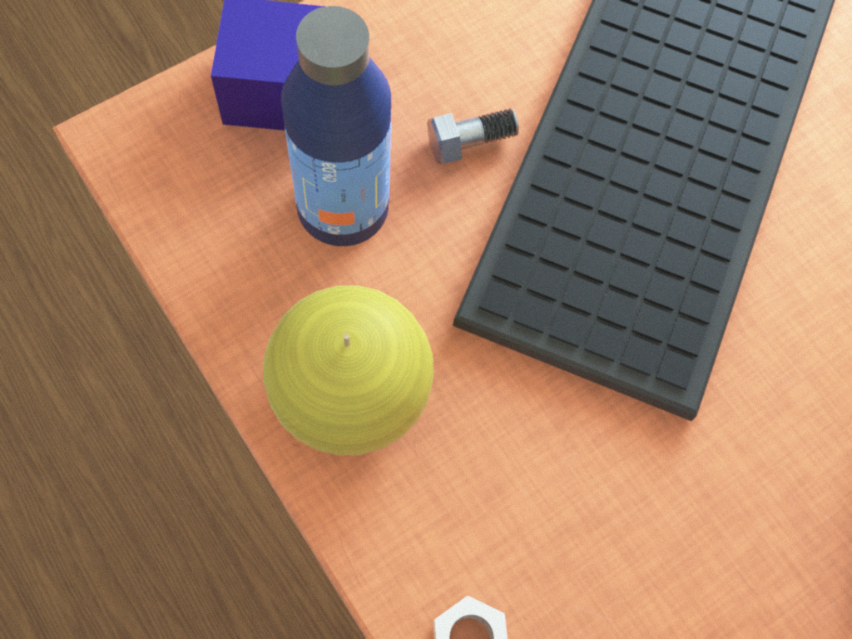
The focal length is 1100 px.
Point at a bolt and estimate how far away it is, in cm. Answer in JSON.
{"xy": [468, 132], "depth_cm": 59.0}
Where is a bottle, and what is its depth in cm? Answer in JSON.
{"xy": [338, 129], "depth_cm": 47.9}
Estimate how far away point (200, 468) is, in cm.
122.6
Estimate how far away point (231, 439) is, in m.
1.239
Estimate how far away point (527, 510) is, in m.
0.538
